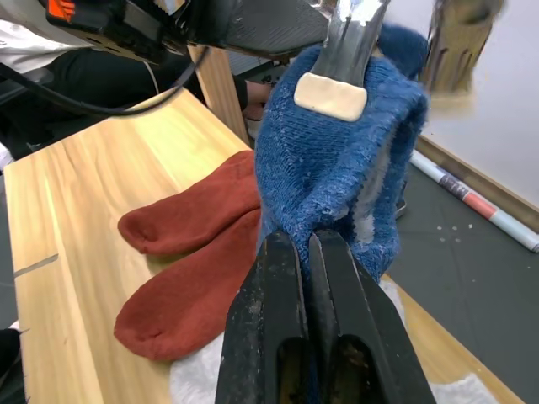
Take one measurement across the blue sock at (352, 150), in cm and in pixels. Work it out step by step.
Real span ≈ 5.3 cm
Edge pixels: (259, 130), (409, 162)
Apparent span = sqrt((409 - 259)^2 + (162 - 130)^2) = 153 px
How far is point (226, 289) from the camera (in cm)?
28.7
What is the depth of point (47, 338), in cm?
27.9
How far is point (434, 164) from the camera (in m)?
1.159
